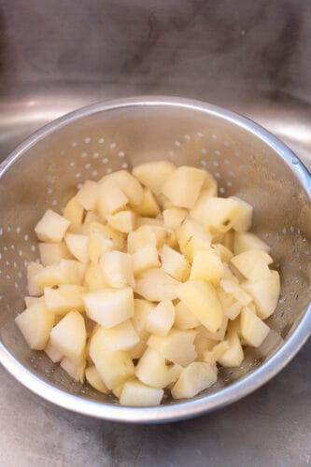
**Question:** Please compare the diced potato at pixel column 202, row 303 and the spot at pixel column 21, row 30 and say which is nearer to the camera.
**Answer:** diced potato at pixel column 202, row 303

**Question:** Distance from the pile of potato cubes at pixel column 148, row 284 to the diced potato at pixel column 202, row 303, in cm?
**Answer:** 5.5

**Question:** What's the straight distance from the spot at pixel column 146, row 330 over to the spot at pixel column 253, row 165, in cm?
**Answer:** 16.6

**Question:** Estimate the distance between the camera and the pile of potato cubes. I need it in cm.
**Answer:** 68.0

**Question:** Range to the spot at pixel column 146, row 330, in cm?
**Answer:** 66.1

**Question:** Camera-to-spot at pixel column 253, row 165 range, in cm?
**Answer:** 71.6

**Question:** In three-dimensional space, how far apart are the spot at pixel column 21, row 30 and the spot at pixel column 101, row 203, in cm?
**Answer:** 19.4

